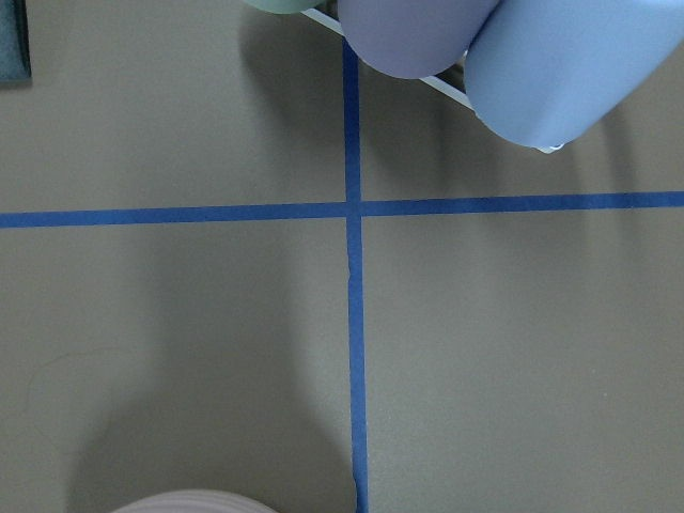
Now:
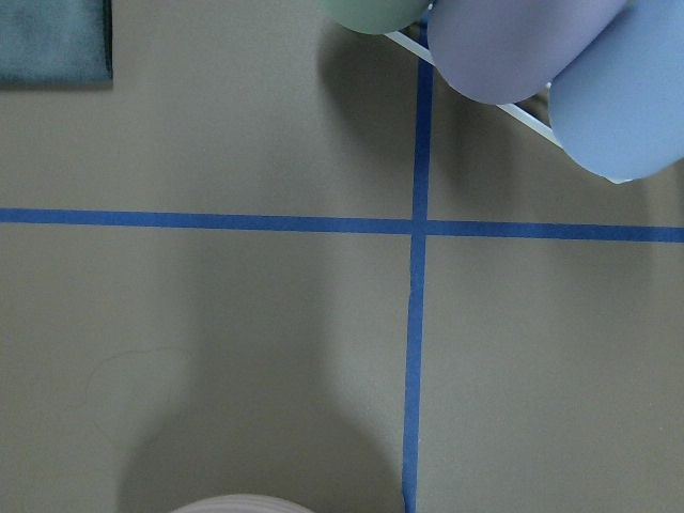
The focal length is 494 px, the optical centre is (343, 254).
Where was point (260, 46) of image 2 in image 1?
[180, 33]
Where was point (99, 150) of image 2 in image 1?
[23, 149]
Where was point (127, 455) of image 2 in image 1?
[74, 459]
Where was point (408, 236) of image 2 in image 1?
[344, 219]
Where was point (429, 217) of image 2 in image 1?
[362, 198]
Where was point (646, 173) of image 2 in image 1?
[562, 139]
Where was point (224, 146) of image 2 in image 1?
[151, 138]
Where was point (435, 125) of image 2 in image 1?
[363, 104]
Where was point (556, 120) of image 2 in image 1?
[471, 90]
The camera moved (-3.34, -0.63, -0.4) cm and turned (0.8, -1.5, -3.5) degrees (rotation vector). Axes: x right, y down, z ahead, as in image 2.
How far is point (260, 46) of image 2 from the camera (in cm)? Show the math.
Match in image 1: (180, 33)
Lens distortion: small
Without the rotation = (180, 33) rotated by (-0.8, 1.5, 3.5) degrees = (209, 34)
Shift in x = 209 - 260 = -51 px
Pixels from centre = 209 - 343 = -134 px
Depth = (focal length · move right - pixels from centre · move ahead) / shift = (494 · (-3.34) - (-134) · (-0.4)) / (-51) = (-1649.96 - 53.6) / (-51) = -1703.56 / (-51) = 33.4 cm
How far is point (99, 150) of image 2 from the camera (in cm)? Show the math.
Match in image 1: (23, 149)
Lens distortion: small
Without the rotation = (23, 149) rotated by (-0.8, 1.5, 3.5) degrees = (49, 139)
Shift in x = 49 - 99 = -50 px
Pixels from centre = 49 - 343 = -294 px
Depth = (focal length · move right - pixels from centre · move ahead) / shift = (494 · (-3.34) - (-294) · (-0.4)) / (-50) = (-1649.96 - 117.6) / (-50) = -1767.56 / (-50) = 35.4 cm
